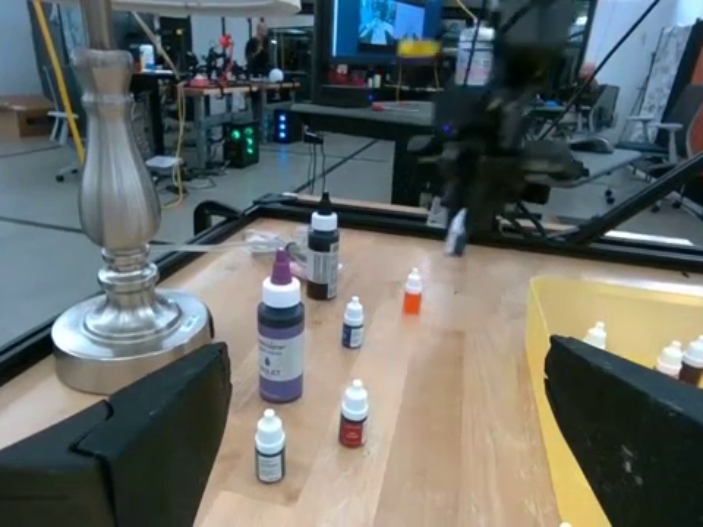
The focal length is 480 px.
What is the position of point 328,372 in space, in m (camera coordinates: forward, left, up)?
(0.401, 0.020, -0.092)

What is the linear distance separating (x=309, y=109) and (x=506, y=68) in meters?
0.895

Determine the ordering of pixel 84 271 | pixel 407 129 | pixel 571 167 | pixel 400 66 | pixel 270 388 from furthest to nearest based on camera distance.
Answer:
pixel 84 271 → pixel 400 66 → pixel 407 129 → pixel 571 167 → pixel 270 388

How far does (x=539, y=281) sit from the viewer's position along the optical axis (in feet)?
1.465

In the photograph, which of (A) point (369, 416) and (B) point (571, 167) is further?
(B) point (571, 167)

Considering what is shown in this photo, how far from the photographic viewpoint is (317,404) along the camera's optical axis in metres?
0.361

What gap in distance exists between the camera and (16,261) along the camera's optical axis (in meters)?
2.420

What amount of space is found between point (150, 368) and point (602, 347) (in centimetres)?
37.7

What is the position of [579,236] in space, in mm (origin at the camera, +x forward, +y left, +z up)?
(721, -343, 41)

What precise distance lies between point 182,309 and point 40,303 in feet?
6.676

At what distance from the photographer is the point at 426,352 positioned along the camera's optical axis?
0.440 m

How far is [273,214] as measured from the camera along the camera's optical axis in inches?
30.88

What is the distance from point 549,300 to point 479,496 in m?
0.223

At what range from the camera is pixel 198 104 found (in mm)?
3948

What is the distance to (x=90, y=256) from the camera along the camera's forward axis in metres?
2.520

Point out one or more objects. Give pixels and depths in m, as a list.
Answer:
- yellow bin [630, 316]: 0.439 m

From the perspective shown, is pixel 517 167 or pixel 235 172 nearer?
pixel 517 167

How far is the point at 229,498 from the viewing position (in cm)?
27.6
